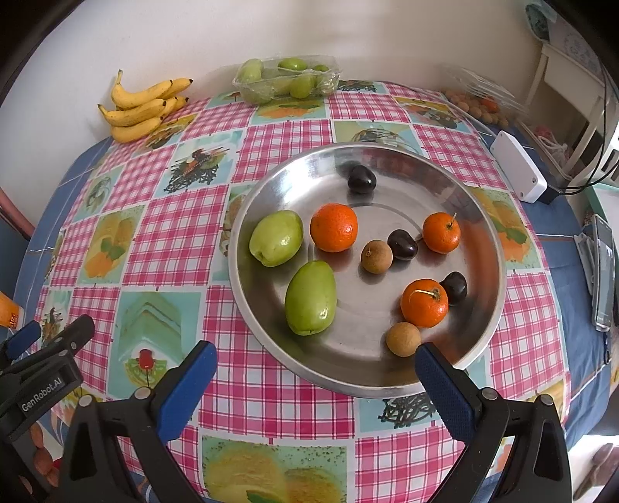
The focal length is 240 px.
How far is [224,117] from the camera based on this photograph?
1.040 feet

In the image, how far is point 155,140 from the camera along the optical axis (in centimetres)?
31.9

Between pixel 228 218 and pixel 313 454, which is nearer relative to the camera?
pixel 313 454

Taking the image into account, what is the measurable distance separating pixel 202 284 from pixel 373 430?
184mm

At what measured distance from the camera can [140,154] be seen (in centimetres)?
30.4

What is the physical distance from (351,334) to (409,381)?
0.06 m

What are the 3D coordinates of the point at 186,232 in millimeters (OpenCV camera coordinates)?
(-135, -43, 224)

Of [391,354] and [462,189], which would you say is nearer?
[391,354]

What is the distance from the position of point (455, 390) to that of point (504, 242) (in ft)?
0.72

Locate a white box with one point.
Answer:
[518, 170]

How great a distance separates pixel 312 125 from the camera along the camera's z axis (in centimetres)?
28.4

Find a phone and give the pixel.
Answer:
(604, 271)

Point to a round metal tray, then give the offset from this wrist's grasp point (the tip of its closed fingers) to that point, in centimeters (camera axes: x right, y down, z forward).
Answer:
(484,310), offset (13.3, -0.7, 2.1)

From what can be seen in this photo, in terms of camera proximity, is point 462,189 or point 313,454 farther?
point 462,189

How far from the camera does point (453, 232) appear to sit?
0.571ft

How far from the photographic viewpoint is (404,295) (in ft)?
0.53

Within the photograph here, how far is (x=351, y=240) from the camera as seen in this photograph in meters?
0.18

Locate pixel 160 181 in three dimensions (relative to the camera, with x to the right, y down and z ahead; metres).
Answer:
(-0.215, -0.129, 0.265)

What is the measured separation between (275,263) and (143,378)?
0.16 m

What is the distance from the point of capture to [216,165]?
26.4 centimetres
